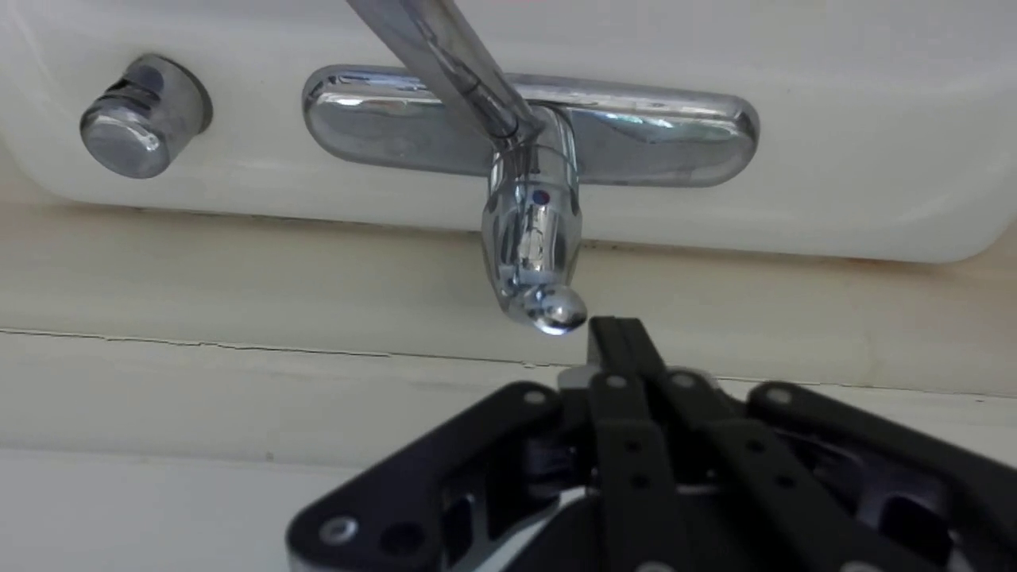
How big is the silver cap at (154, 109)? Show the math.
Real size ~ 6.8 cm
Edge pixels: (101, 163), (191, 73)
Size in the image = sqrt((191 - 101)**2 + (163 - 73)**2) = 127 px
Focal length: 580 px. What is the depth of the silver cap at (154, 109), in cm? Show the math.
Distance = focal length * real size / size in the image = 580 * 6.8 / 127 = 31.1 cm
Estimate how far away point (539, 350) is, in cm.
37.2
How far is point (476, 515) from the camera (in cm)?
10.4
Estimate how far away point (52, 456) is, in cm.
31.2
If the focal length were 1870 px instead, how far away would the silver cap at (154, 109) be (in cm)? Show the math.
Distance = focal length * real size / size in the image = 1870 * 6.8 / 127 = 100.1 cm
